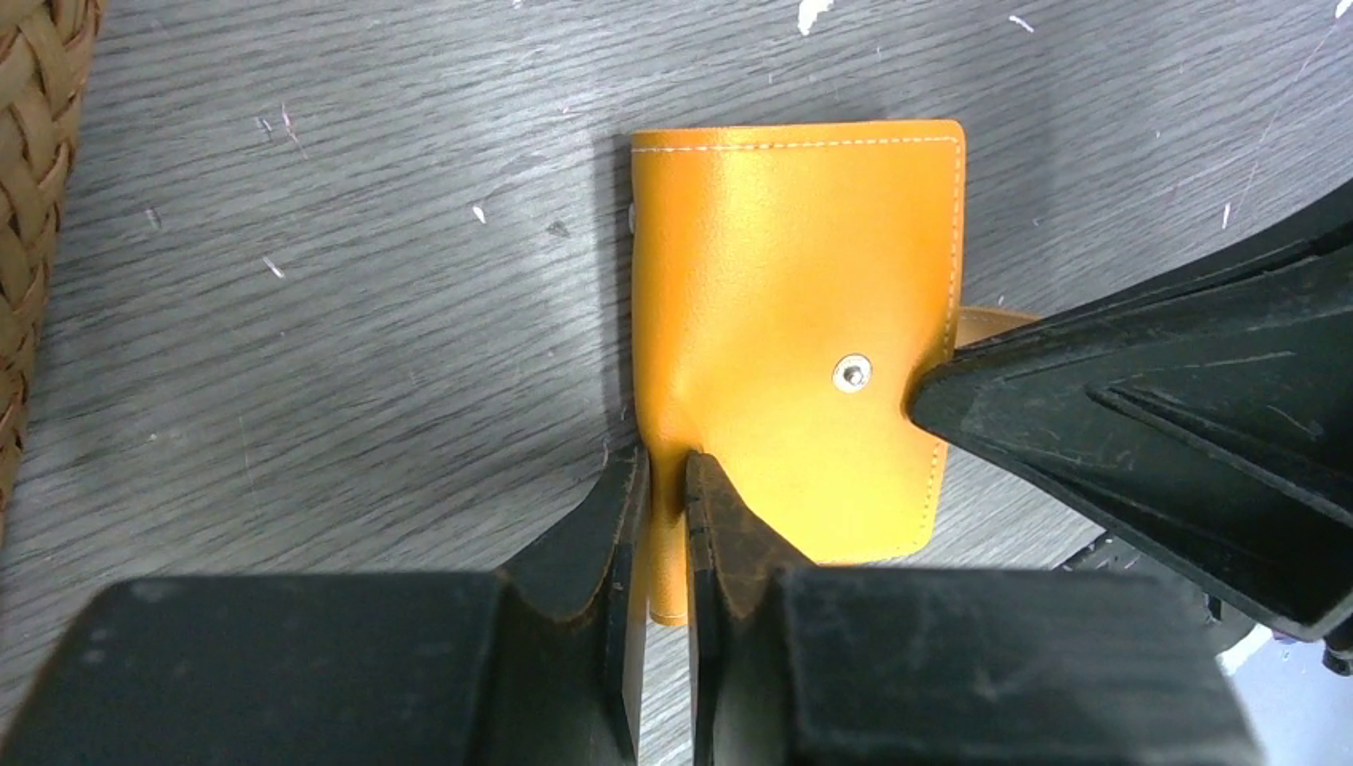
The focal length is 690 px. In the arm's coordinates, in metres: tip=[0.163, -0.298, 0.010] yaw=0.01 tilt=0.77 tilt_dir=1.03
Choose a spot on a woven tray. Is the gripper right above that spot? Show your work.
Woven tray: at (40, 115)
Going straight down, the gripper lands at: (651, 462)
Error right in the picture ≈ -0.088 m
Error up in the picture ≈ 0.064 m
Picture right, in the arm's axes = (cos(yaw), sin(yaw)) = (cos(0.01), sin(0.01)) = (1.000, 0.010)
Picture up, in the arm's axes = (-sin(yaw), cos(yaw)) = (-0.010, 1.000)
Move = error right · picture right + error up · picture up = -0.088 · (1.000, 0.010) + 0.064 · (-0.010, 1.000) = (-0.089, 0.063) m
Goal = tip + move = (0.163, -0.298) + (-0.089, 0.063) = (0.074, -0.235) m
Distance to move = √((-0.089)² + 0.063²) = 0.109 m
Lined up (within 0.02 m)? 0.109 ≥ 0.02, so no
